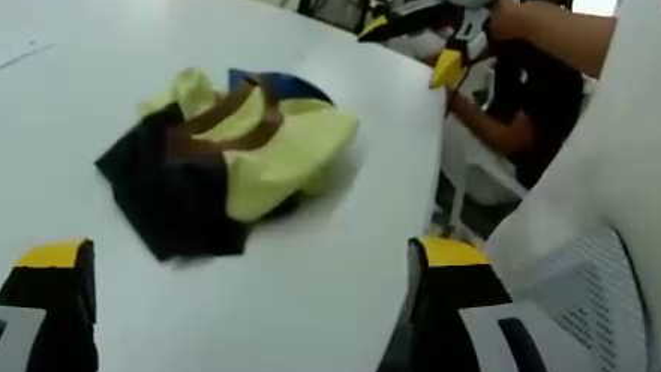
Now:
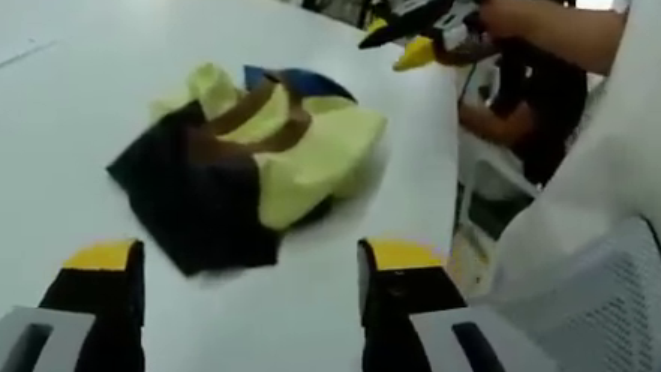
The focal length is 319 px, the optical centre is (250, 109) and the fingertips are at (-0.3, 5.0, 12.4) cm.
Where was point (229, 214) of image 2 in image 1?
[200, 207]
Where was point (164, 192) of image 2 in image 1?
[144, 186]
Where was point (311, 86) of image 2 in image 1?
[288, 89]
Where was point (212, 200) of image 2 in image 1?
[185, 194]
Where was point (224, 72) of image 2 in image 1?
[204, 75]
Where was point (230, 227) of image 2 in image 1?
[200, 219]
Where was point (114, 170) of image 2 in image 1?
[102, 164]
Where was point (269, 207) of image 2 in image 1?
[236, 202]
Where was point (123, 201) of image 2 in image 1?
[108, 194]
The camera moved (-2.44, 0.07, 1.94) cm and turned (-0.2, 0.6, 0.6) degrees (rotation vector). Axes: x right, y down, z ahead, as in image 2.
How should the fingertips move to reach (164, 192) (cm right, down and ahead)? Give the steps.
In image 1: (144, 186)
Lens distortion: too large to triangulate
Depth ≈ 21.6 cm
Right of the camera ≈ -6.1 cm
Down from the camera ≈ 5.9 cm
From the fingertips = (right, down, depth) - fingertips = (-6.1, 5.9, 21.6) - (-0.3, 5.0, 12.4) = (-5.8, 0.9, 9.2) cm
If I closed now, would that point be between the fingertips? no
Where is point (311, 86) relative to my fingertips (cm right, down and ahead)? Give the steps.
In image 1: (288, 89)
Lens distortion: small
Corrected for the turn = (288, 89) rotated by (0.2, -0.6, -0.6) degrees = (284, 88)
Disparity in x = 284 - 311 = -27 px
Pixels from centre = 284 - 250 = 34 px
Depth = (focal length * move right - pixels from centre * move ahead) / disparity = (319 * (-2.44) - 34 * 1.94) / (-27) = (-778.36 - 65.96) / (-27) = -844.32 / (-27) = 31.3 cm
Right of the camera = (x - centre x) * depth / focal length = (311 - 250) * 31.3 / 319 = 6.0 cm
Down from the camera = (y - centre y) * depth / focal length = (86 - 109) * 31.3 / 319 = -2.3 cm
From the fingertips = (right, down, depth) - fingertips = (6.0, -2.3, 31.3) - (-0.3, 5.0, 12.4) = (6.3, -7.3, 18.9) cm
If I closed now, would that point be between the fingertips? no
